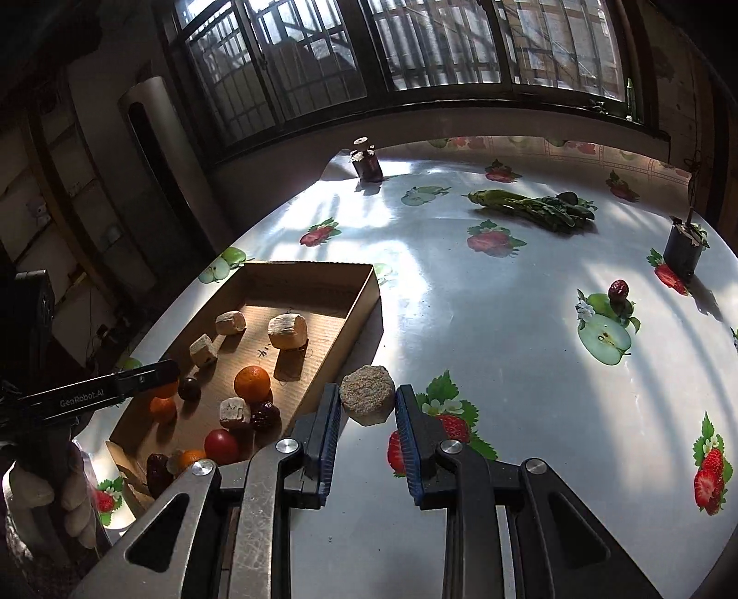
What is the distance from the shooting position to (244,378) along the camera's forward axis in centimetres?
22.1

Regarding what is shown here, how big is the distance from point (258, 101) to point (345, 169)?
1.45 metres

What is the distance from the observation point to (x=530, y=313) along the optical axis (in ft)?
0.74

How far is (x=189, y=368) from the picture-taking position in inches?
11.62

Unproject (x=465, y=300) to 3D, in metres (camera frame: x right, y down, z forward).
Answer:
(0.097, -0.017, 0.259)

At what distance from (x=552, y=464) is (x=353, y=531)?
137 millimetres

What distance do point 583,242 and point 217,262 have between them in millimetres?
549

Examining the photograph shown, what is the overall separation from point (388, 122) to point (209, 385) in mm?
1270

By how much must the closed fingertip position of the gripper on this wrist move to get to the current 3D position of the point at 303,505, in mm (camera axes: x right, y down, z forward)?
(-18, 16, -64)

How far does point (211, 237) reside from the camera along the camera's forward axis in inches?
67.00

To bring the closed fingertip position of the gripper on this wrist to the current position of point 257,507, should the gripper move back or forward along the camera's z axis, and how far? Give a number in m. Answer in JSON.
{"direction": "back", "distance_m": 0.076}

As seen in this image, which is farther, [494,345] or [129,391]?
[494,345]

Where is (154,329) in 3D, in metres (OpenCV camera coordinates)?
(-0.316, 0.017, 0.341)

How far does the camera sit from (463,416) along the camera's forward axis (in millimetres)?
183

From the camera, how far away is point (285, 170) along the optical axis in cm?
145.8

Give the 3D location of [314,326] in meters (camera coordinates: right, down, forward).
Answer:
(-0.050, 0.008, 0.283)

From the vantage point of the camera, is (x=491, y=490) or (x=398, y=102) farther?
(x=398, y=102)

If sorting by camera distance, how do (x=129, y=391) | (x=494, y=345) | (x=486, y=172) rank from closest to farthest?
(x=129, y=391) < (x=494, y=345) < (x=486, y=172)

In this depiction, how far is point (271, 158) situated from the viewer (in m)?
1.43

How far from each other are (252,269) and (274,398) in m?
0.20

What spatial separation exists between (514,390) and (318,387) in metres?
0.15

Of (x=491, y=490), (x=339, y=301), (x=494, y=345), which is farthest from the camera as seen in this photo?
(x=339, y=301)

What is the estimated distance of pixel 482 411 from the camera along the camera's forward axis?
0.596 feet

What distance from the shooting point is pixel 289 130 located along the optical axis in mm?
1362

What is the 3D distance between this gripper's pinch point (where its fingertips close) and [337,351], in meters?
0.10

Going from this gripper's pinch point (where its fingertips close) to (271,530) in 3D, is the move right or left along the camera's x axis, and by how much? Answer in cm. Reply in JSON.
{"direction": "left", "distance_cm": 2.1}
